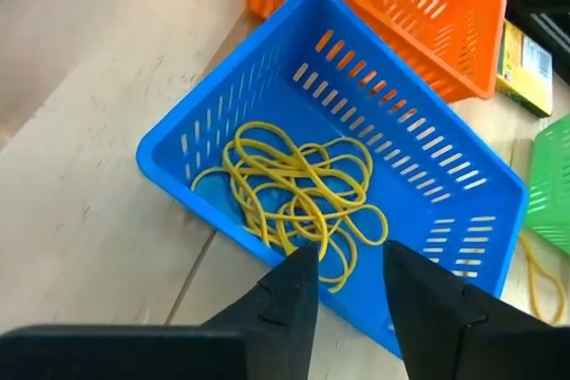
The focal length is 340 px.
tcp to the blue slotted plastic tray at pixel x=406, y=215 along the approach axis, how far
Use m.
0.096 m
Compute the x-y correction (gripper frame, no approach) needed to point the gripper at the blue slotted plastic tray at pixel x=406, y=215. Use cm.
4.1 cm to the right, 2.9 cm down
